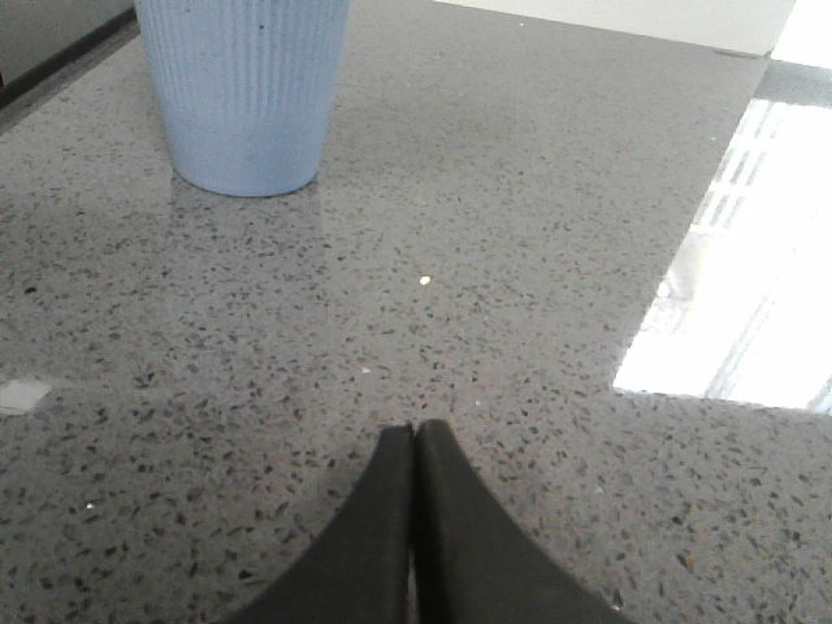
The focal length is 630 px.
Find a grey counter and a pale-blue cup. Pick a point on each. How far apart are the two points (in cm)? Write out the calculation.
Grey counter: at (520, 326), depth ≈ 20.0 cm
Pale-blue cup: at (243, 85), depth ≈ 20.5 cm
Difference across the image ≈ 11.7 cm
Depth difference = 20.5 - 20.0 = 0.5 cm
Straight-line distance = √(difference across the image² + depth difference²) = √(11.7² + 0.5²) = 11.7 cm
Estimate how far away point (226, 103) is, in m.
0.210
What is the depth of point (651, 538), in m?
0.146
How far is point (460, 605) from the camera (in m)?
0.062
